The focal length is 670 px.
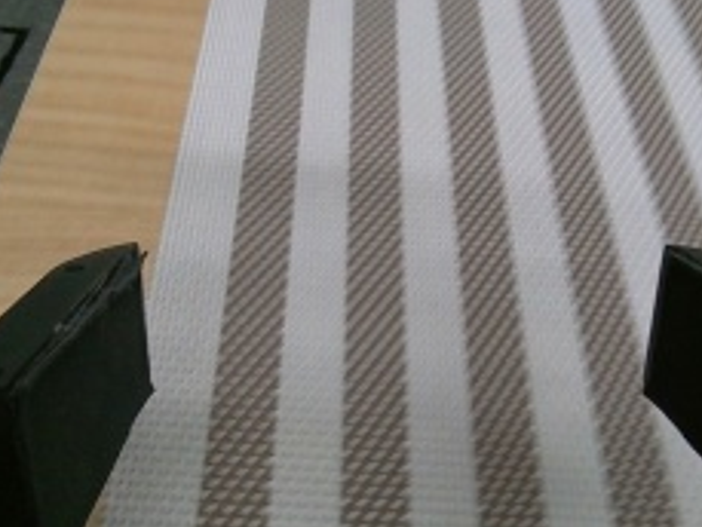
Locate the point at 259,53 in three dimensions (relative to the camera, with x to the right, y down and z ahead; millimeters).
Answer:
(-22, -51, 160)

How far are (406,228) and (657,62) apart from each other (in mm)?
88

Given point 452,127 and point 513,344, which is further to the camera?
point 452,127

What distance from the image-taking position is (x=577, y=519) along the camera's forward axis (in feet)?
0.365

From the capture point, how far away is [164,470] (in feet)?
0.360

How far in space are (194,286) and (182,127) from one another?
40 mm

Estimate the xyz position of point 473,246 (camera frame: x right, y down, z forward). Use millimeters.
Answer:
(25, -4, 137)

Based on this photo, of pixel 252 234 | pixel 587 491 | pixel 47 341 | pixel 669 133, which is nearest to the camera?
pixel 47 341

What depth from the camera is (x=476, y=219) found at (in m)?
0.141

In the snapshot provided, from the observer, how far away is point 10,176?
0.136m

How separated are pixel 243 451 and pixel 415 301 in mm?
43

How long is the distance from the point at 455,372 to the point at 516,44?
93 mm

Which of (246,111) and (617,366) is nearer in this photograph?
(617,366)

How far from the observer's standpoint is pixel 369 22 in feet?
0.555

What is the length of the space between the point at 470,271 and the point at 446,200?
1.8 cm

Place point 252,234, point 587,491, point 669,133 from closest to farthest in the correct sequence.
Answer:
point 587,491
point 252,234
point 669,133

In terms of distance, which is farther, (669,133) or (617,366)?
(669,133)

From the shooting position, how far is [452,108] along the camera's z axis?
156 mm

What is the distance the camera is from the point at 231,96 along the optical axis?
15.2 centimetres

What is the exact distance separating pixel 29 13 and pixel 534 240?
1.147m

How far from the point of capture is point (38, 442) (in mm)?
66

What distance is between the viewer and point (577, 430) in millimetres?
119

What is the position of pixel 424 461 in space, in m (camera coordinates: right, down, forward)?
(0.012, 0.033, 0.114)
